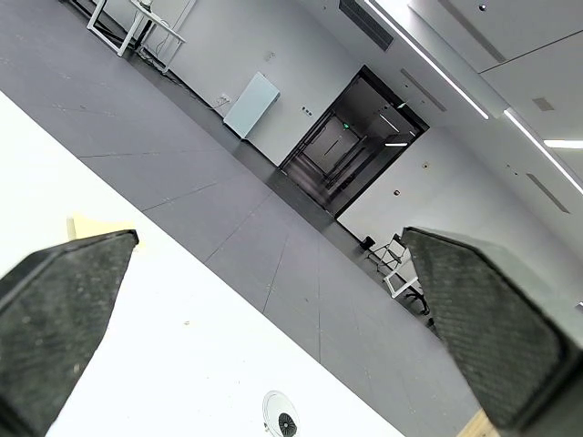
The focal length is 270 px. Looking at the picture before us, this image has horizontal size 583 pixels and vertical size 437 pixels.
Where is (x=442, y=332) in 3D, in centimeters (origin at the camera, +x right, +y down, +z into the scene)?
(4.4, 3.0, 7.7)

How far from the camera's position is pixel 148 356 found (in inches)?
11.09

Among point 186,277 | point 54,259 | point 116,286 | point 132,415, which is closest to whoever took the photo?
point 54,259

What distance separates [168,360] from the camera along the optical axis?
29.4 centimetres

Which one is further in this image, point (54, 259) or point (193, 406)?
point (193, 406)

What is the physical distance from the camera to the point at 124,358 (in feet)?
0.869

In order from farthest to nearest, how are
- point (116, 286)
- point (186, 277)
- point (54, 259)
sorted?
point (186, 277)
point (116, 286)
point (54, 259)

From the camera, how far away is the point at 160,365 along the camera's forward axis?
28.4 cm

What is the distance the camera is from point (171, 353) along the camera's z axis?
302 millimetres

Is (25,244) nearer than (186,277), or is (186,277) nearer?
(25,244)

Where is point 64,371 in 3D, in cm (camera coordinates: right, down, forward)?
(-5.1, 3.4, 6.3)

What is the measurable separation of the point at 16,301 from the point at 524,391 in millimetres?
96

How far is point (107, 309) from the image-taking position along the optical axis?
0.081 m

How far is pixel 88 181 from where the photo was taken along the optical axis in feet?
1.357

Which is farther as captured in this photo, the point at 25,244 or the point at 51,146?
the point at 51,146

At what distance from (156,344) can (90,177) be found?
0.932 feet

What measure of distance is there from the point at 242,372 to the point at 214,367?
4.1cm

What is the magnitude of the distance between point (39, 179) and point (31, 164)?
31 millimetres

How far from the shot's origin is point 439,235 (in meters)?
0.077

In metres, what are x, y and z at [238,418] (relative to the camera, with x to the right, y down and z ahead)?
(-0.050, 0.208, 0.299)

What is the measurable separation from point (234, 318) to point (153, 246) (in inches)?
6.26

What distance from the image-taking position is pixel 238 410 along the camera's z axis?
0.305 m

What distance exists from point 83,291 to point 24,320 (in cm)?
1.8
